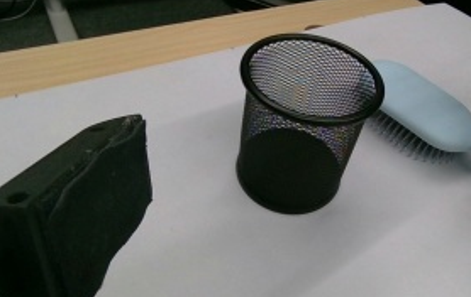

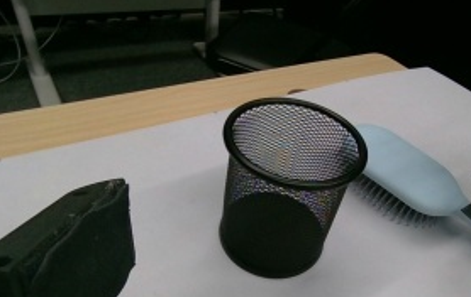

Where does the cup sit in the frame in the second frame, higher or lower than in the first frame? lower
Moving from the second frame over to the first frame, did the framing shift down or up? down
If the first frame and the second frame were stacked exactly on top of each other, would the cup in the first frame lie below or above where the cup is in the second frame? above
